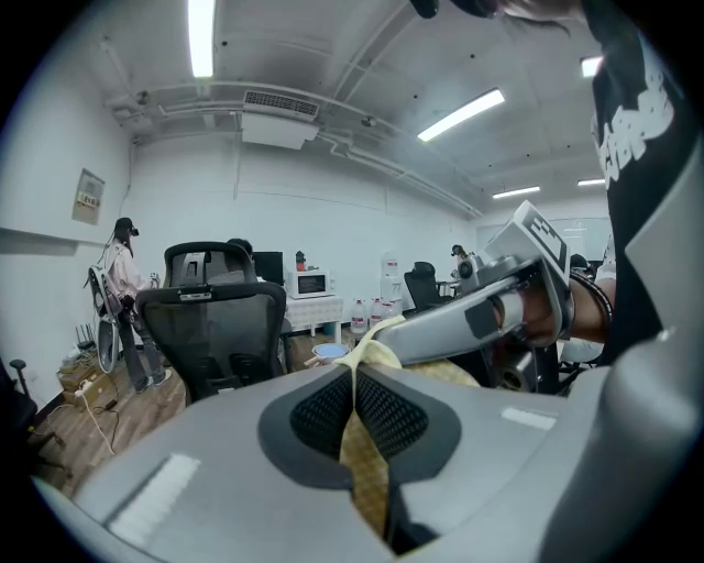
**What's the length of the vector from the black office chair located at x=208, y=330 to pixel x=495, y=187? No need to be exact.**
6.6 m

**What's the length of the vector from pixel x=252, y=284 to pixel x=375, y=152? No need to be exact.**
3.3 m

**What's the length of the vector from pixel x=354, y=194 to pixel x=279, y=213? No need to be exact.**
1.4 m

